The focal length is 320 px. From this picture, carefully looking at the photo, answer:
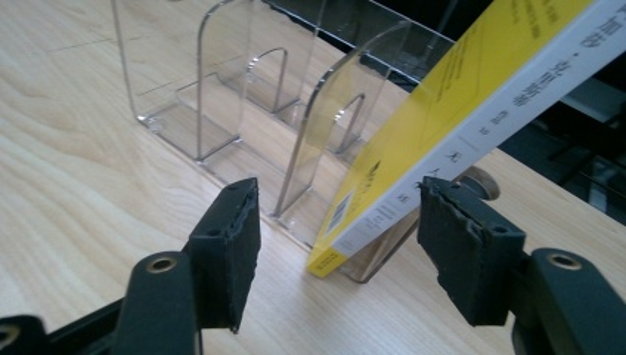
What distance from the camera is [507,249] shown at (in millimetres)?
67

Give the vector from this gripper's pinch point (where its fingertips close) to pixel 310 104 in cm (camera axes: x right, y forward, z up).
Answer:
(-1.0, 5.4, 4.4)

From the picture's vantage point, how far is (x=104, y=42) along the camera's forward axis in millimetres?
347

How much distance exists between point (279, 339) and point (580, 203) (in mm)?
365

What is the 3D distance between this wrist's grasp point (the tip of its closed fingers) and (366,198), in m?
0.06

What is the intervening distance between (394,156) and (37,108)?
29.1 centimetres

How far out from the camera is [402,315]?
219 mm

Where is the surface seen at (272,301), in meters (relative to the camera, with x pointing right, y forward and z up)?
(-0.026, 0.206, -0.079)

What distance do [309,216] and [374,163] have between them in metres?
0.07

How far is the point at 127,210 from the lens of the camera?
0.22 m

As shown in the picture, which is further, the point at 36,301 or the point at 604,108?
the point at 604,108

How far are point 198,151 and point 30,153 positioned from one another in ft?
0.39

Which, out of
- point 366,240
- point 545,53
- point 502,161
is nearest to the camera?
point 545,53

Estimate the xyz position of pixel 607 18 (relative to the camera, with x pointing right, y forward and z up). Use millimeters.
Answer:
(78, 85, 42)

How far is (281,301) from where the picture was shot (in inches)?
8.15

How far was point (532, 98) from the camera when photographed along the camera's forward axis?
0.329ft

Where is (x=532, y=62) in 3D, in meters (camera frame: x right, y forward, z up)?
(0.066, 0.096, 0.034)

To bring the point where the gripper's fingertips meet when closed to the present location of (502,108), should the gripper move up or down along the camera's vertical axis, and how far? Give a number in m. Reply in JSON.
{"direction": "up", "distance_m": 0.029}

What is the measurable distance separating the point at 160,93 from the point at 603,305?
12.34 inches

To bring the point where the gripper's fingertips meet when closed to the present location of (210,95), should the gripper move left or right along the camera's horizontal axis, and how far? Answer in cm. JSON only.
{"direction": "left", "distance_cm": 8.0}

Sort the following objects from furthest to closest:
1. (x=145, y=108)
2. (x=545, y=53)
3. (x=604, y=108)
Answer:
1. (x=604, y=108)
2. (x=145, y=108)
3. (x=545, y=53)

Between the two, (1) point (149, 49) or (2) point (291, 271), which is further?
(1) point (149, 49)

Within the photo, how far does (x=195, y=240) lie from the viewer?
67 millimetres

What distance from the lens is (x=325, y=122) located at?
20.1cm

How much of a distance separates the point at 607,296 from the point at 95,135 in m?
0.31

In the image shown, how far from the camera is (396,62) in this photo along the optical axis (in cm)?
26.8

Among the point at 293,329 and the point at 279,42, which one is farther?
the point at 279,42
